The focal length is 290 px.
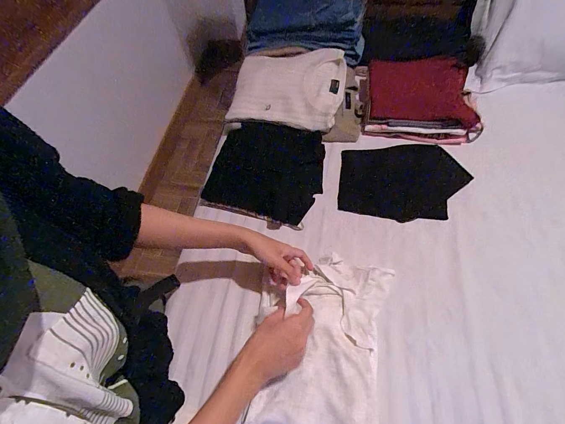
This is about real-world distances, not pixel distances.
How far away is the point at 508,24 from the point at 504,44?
40 millimetres

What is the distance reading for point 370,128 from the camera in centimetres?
68.7

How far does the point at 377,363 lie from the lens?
0.462 metres

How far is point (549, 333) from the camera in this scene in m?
0.479

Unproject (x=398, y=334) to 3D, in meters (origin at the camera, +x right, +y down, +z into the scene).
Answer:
(0.200, 0.211, 0.492)

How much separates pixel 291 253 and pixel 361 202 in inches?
8.90

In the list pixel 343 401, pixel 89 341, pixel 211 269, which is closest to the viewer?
pixel 89 341

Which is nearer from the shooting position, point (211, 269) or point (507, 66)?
point (211, 269)

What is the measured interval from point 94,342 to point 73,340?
1.8 centimetres

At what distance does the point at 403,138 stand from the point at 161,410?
710mm

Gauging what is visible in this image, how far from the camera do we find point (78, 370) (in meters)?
0.199

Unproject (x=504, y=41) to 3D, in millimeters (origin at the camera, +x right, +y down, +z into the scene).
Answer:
(529, -408, 684)

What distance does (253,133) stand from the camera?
0.704 meters

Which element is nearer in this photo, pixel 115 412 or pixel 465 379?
pixel 115 412

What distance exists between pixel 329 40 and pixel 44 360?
0.864m

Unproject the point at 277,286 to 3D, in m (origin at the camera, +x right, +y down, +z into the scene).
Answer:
(-0.010, 0.136, 0.520)

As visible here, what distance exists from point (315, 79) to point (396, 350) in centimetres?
60.8

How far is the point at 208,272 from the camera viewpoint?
0.560m

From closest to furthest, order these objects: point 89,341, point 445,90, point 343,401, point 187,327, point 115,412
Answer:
point 89,341 < point 115,412 < point 343,401 < point 187,327 < point 445,90

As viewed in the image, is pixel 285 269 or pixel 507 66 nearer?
pixel 285 269

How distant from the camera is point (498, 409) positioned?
0.436 m

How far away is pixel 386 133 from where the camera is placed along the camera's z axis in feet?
2.261

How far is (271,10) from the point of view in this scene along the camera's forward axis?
73.8cm
